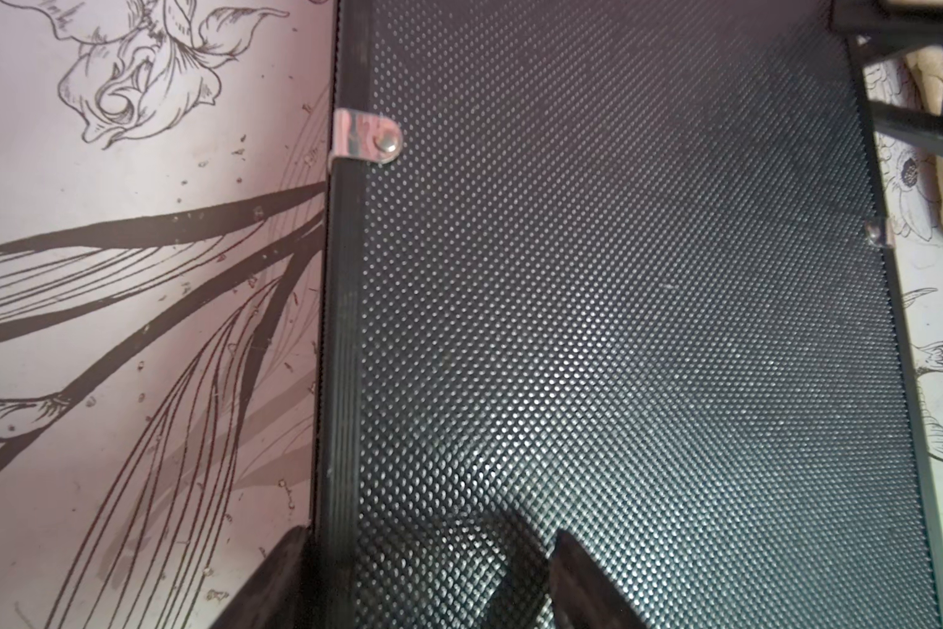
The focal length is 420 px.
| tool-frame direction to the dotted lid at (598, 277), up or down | up |
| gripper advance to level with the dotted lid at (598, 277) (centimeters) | 4 |
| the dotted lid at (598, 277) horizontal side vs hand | right |
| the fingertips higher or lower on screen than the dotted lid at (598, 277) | lower |
